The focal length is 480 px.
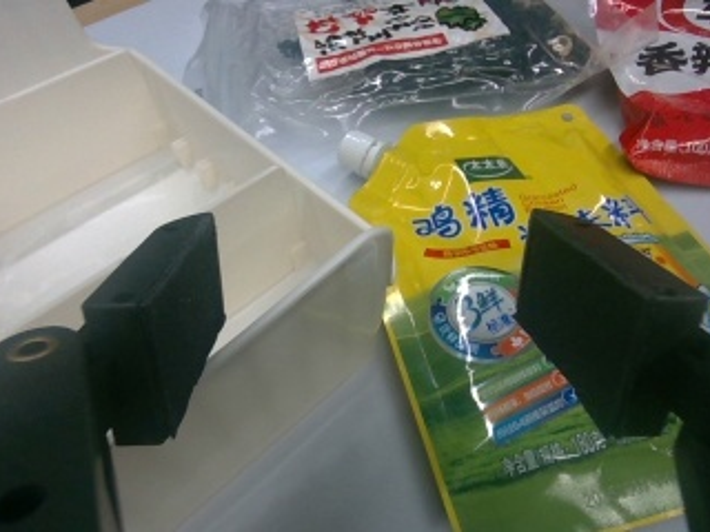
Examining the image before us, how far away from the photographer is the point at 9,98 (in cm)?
20.8

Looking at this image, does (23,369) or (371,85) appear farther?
(371,85)

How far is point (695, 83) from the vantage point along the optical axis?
0.908ft

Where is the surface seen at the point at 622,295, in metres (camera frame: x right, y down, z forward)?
(0.043, 0.005, 0.078)

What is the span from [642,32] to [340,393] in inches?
11.89

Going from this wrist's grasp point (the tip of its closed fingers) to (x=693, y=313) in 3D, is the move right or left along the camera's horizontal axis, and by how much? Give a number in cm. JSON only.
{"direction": "right", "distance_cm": 5.0}

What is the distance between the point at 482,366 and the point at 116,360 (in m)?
0.13

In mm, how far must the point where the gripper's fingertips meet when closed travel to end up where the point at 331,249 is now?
87

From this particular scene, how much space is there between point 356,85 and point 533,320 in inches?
8.34

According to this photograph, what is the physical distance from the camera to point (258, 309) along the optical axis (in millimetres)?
211

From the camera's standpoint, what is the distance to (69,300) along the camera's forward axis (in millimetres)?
150

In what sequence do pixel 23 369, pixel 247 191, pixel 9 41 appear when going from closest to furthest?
pixel 23 369, pixel 247 191, pixel 9 41

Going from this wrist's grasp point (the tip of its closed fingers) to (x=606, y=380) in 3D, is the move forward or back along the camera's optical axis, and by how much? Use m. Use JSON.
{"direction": "back", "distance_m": 0.026}

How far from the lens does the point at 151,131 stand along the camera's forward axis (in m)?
0.27

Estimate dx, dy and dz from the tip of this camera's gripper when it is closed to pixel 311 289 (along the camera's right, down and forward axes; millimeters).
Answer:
(-12, 10, 5)

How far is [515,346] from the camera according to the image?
175 millimetres

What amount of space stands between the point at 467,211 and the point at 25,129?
210mm

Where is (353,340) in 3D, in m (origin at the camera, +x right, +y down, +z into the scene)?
(-0.001, 0.025, 0.163)

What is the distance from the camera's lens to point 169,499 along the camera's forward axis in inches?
5.57

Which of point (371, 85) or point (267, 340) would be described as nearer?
point (267, 340)

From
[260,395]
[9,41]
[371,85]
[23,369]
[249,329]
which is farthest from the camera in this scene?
[371,85]

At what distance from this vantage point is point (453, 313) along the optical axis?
18.7 centimetres

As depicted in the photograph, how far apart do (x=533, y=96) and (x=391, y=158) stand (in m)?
0.10

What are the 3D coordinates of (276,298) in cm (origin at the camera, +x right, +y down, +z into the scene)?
(-3.5, 1.4, 21.4)

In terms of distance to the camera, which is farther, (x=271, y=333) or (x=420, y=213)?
(x=420, y=213)

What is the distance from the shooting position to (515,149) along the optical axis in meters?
0.25

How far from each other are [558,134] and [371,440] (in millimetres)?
192
